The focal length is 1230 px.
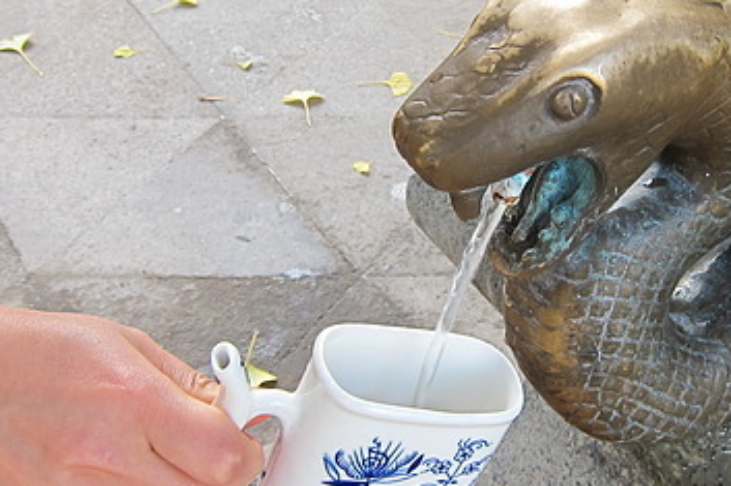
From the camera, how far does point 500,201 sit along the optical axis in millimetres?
1014

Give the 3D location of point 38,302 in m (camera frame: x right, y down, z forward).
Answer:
(-0.66, 0.12, 2.59)

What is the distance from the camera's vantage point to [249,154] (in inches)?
115

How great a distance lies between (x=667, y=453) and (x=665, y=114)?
2.02ft

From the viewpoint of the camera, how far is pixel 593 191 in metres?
1.02

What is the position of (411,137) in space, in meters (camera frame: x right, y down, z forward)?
(0.03, -0.08, 0.93)

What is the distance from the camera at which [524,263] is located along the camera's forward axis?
1.05 meters

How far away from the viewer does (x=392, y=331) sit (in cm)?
102

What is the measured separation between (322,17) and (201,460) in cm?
254

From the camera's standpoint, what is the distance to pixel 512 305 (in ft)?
3.84

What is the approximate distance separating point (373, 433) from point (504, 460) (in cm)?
71

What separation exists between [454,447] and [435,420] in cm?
4

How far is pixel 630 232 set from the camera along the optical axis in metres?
1.10

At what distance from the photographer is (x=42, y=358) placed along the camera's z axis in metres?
0.95

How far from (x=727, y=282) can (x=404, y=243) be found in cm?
145

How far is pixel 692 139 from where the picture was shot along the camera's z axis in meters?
1.06

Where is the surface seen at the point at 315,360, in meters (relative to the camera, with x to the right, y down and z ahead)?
(-0.04, 0.09, 0.94)
